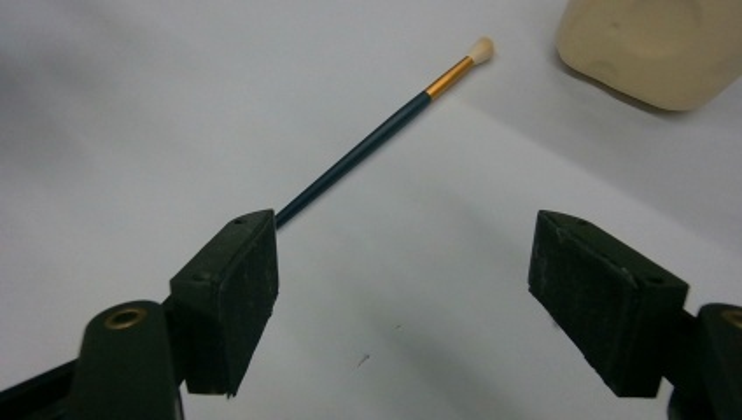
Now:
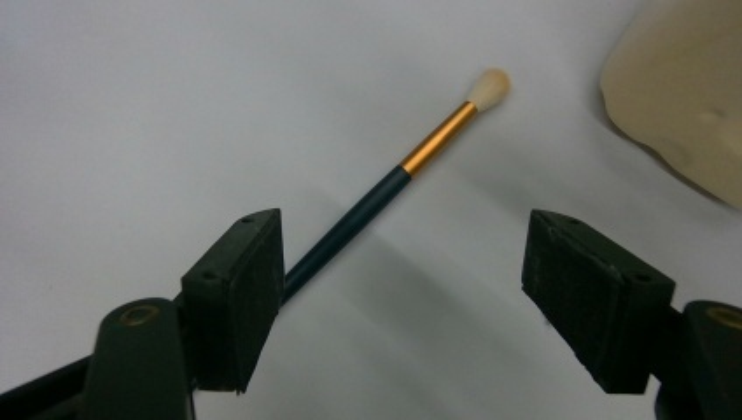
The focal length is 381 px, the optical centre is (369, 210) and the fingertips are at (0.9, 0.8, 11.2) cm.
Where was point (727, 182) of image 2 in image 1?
[645, 84]
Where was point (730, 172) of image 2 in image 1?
[642, 72]
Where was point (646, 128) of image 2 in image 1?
[583, 56]
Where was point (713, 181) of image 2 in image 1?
[637, 86]
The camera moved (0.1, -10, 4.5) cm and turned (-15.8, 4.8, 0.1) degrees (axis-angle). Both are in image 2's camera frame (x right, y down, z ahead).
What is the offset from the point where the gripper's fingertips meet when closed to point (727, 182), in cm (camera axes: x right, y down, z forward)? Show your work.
Match in image 1: (645, 84)
Lens distortion: small
Corrected for the turn = (645, 84) rotated by (15.8, -4.8, -0.1) degrees = (633, -36)
Shift in y = -36 - 182 = -218 px
Pixels from centre = -36 - 210 = -246 px
Depth = (focal length * move down - pixels from centre * move ahead) / shift = (381 * (-10) - (-246) * 4.5) / (-218) = (-3810 - (-1107)) / (-218) = -2703 / (-218) = 12.4 cm
Right of the camera = (x - centre x) * depth / focal length = (727 - 369) * 12.4 / 381 = 11.7 cm
Down from the camera = (y - centre y) * depth / focal length = (182 - 210) * 12.4 / 381 = -0.9 cm
From the fingertips = (right, down, depth) - fingertips = (11.7, -0.9, 12.4) - (0.9, 0.8, 11.2) = (10.8, -1.7, 1.2) cm
Would the fingertips close on that exact spot? no
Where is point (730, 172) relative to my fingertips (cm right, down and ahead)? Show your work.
Match in image 1: (642, 72)
Lens distortion: small
Corrected for the turn = (642, 72) rotated by (15.8, -4.8, -0.1) degrees = (632, -51)
Shift in y = -51 - 172 = -223 px
Pixels from centre = -51 - 210 = -261 px
Depth = (focal length * move down - pixels from centre * move ahead) / shift = (381 * (-10) - (-261) * 4.5) / (-223) = (-3810 - (-1174.5)) / (-223) = -2635.5 / (-223) = 11.8 cm
Right of the camera = (x - centre x) * depth / focal length = (730 - 369) * 11.8 / 381 = 11.2 cm
Down from the camera = (y - centre y) * depth / focal length = (172 - 210) * 11.8 / 381 = -1.2 cm
From the fingertips = (right, down, depth) - fingertips = (11.2, -1.2, 11.8) - (0.9, 0.8, 11.2) = (10.3, -2.0, 0.6) cm
Would the fingertips close on that exact spot? no
